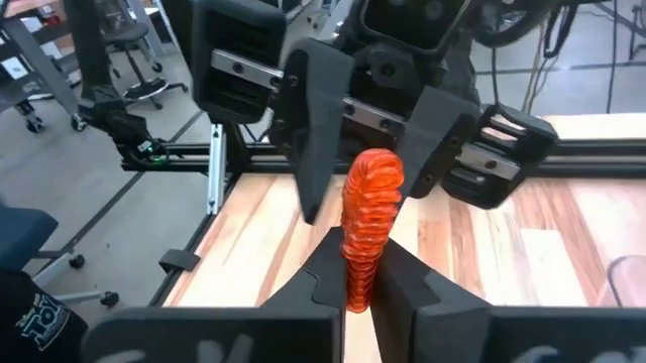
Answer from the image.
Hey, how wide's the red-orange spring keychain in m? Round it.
0.01
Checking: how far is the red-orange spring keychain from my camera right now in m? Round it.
0.08
